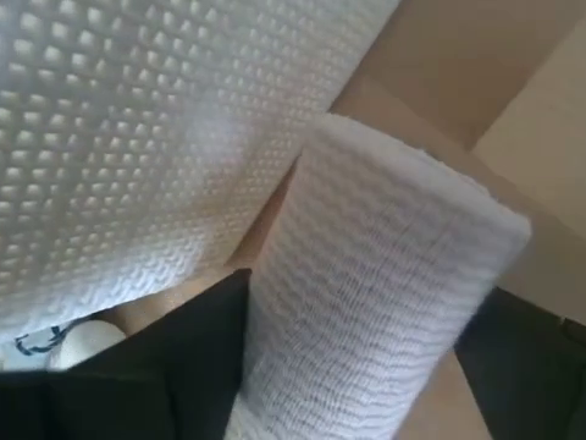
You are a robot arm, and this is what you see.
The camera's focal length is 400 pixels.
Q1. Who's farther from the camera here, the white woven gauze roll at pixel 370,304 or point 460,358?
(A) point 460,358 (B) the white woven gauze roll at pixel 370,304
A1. (A)

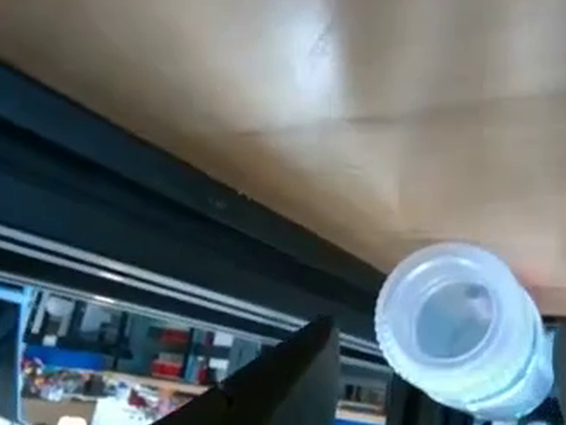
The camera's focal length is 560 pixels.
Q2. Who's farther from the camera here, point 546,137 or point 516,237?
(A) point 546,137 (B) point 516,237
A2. (B)

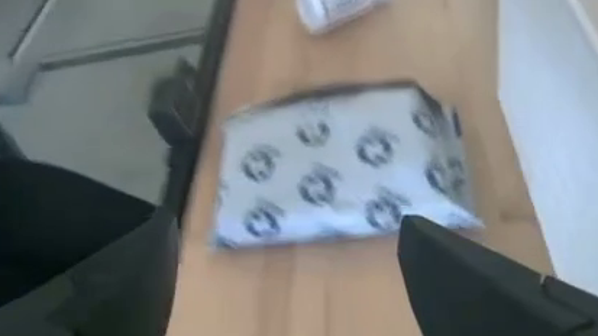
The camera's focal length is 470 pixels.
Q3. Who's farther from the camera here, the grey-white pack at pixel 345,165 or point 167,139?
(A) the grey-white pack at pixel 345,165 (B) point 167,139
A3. (B)

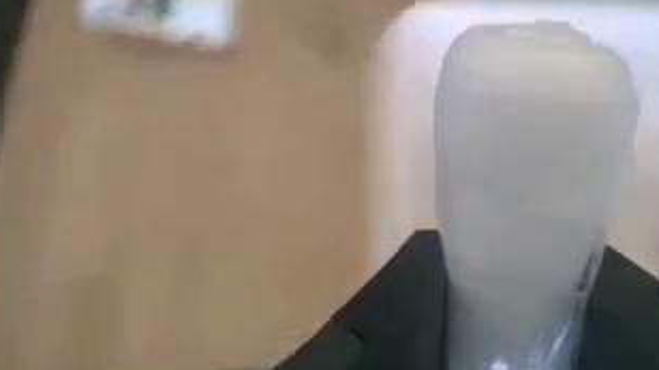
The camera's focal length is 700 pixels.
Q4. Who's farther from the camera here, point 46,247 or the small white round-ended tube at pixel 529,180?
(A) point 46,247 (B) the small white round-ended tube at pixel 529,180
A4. (A)

